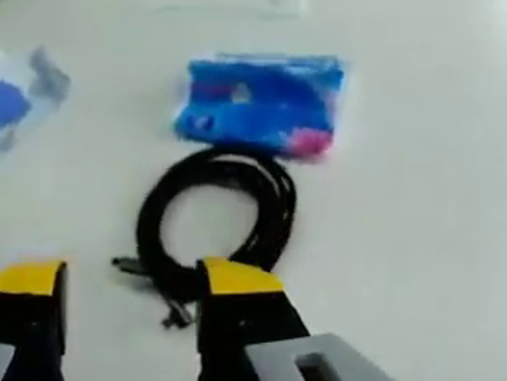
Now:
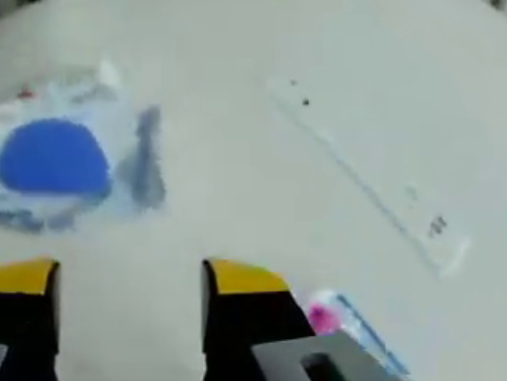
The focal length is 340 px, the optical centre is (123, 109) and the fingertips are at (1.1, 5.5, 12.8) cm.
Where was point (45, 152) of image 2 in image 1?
out of view
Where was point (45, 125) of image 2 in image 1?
out of view
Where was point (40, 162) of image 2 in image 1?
out of view
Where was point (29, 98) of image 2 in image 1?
out of view
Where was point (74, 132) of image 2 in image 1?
out of view
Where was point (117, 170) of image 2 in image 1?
[29, 91]
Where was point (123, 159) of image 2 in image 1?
[30, 83]
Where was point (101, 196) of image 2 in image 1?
[26, 110]
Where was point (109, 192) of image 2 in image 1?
[30, 106]
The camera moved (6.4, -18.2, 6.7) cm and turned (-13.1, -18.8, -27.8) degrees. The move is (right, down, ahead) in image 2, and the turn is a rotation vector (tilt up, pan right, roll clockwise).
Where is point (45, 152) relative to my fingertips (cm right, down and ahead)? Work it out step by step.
In image 1: out of view, so can't triangulate
Depth ≈ 31.9 cm
Right of the camera ≈ -7.5 cm
Down from the camera ≈ 4.2 cm
Offset = (right, down, depth) − fingertips = (-7.5, 4.2, 31.9) − (1.1, 5.5, 12.8) = (-8.6, -1.3, 19.1) cm
If I closed now, would that point be between the fingertips? no
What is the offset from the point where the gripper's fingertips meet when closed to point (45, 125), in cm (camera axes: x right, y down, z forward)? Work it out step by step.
In image 1: out of view, so can't triangulate
Depth ≈ 32.9 cm
Right of the camera = (x − centre x) × depth ÷ focal length = (45 − 123) × 32.9 ÷ 340 = -7.5 cm
Down from the camera = (y − centre y) × depth ÷ focal length = (125 − 109) × 32.9 ÷ 340 = 1.5 cm
Offset = (right, down, depth) − fingertips = (-7.5, 1.5, 32.9) − (1.1, 5.5, 12.8) = (-8.6, -4.0, 20.1) cm
If I closed now, would that point be between the fingertips? no
